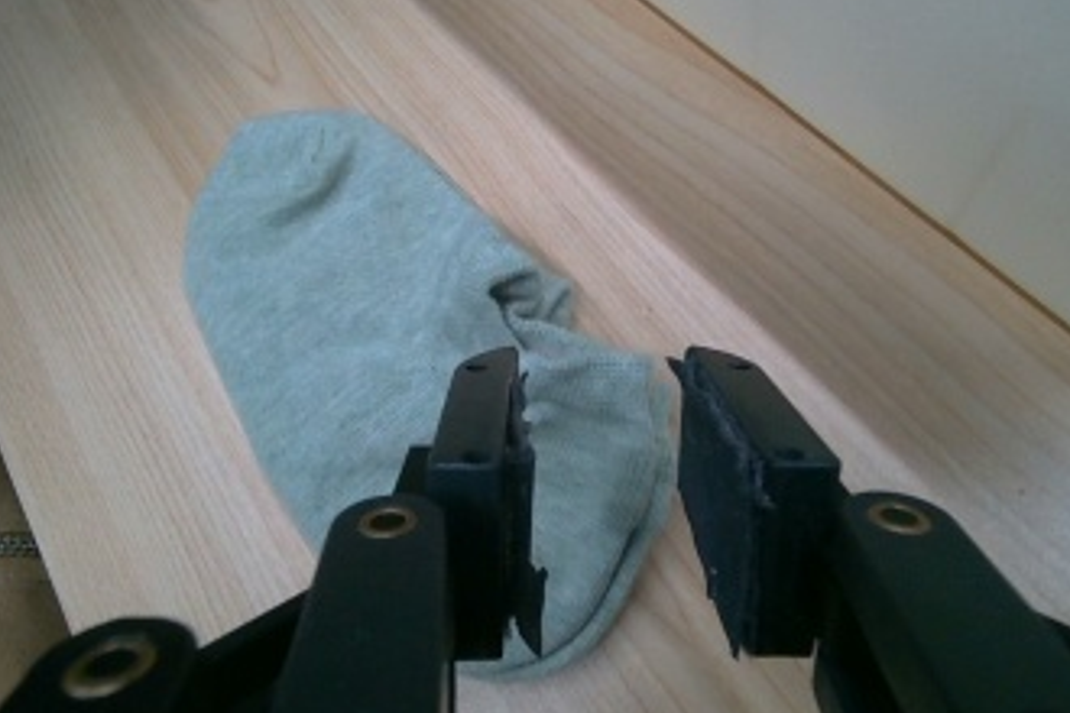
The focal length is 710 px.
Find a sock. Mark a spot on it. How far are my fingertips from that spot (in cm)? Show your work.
Where the fingertips would meet: at (599, 397), depth ≈ 11.2 cm
Sock: at (358, 309), depth ≈ 17.3 cm
Forward = object depth - fingertip depth = 17.3 - 11.2 = 6.1 cm
Right of the fingertips ≈ -5.4 cm
Down from the fingertips ≈ -1.8 cm
Total distance = √(forward² + right² + down²) = √(6.1² + (-5.4)² + (-1.8)²) = 8.3 cm
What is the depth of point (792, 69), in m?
0.155
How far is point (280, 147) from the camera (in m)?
0.189
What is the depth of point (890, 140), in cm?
14.5
